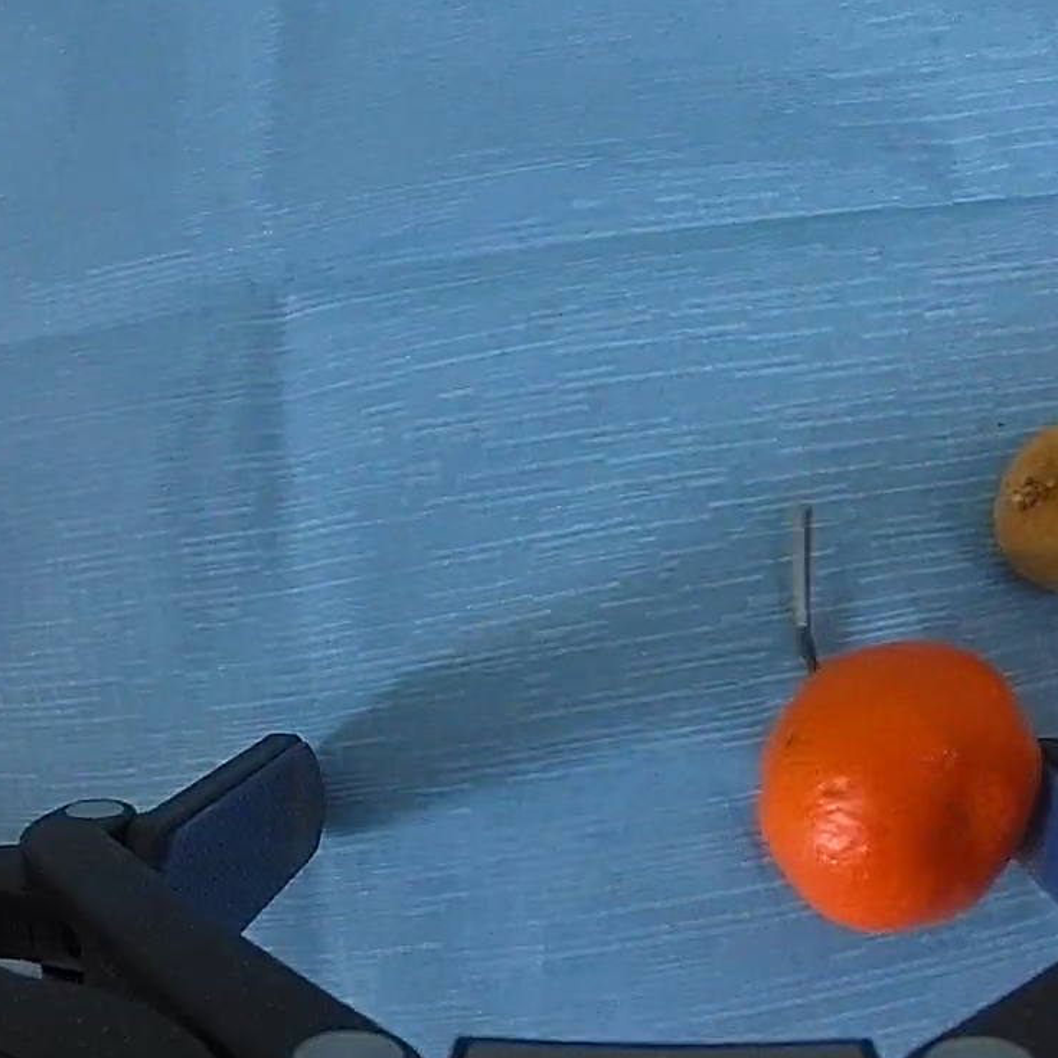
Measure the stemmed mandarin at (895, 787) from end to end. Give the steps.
Physical size ~ 3.8 cm
Opposite edges: (806, 902), (990, 666)
Apparent size = sqrt((990 - 806)**2 + (902 - 666)**2) = 299 px
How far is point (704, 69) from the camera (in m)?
0.19
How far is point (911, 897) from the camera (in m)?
0.12
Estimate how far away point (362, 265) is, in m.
0.18
